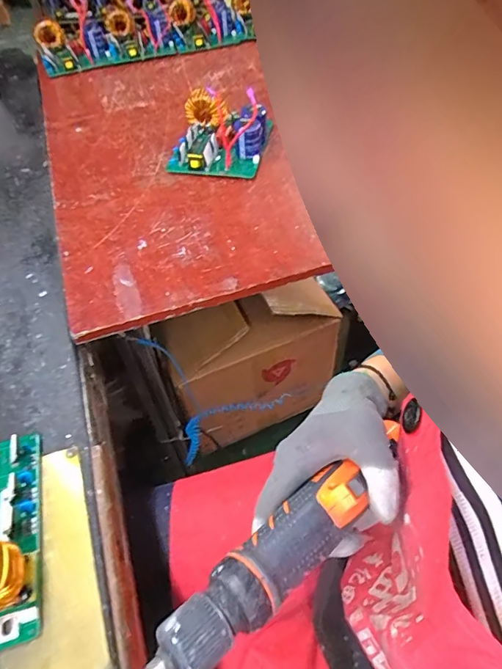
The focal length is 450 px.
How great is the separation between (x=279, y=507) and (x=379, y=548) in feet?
0.42

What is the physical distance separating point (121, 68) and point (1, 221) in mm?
461

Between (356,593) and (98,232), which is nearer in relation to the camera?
(356,593)

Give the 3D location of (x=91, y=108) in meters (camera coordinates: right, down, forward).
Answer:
(-0.264, -0.374, 0.735)

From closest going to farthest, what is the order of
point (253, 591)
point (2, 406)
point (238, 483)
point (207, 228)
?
point (253, 591) → point (2, 406) → point (238, 483) → point (207, 228)

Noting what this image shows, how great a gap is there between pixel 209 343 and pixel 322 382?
0.35 m

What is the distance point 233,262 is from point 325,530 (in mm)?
300

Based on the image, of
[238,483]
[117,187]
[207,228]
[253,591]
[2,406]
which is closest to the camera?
[253,591]

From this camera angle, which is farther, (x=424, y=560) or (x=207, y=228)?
(x=207, y=228)

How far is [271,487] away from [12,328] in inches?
12.37

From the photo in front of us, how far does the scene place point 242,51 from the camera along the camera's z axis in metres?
0.84

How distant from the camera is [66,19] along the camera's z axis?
141.4cm

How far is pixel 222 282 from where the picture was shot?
0.47 meters

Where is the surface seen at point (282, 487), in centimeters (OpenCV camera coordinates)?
(2.2, 10.3, 30.1)

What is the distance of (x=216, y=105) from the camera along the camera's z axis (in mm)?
622

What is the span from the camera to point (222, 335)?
2.489ft

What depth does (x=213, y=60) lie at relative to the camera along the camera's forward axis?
841mm

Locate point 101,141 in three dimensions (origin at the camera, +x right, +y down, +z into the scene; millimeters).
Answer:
(-223, -289, 665)

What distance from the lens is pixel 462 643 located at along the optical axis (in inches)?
7.98

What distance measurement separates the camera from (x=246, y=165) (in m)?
0.59

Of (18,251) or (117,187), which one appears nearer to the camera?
(18,251)

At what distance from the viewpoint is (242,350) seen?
2.611 ft

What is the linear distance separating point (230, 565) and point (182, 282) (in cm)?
29.2
